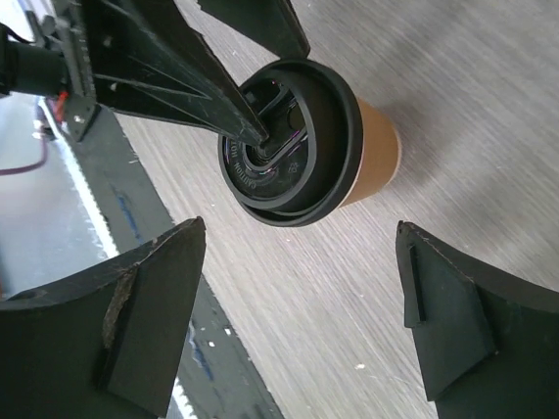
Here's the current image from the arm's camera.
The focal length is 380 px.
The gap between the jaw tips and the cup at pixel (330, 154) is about 0.045 meters.
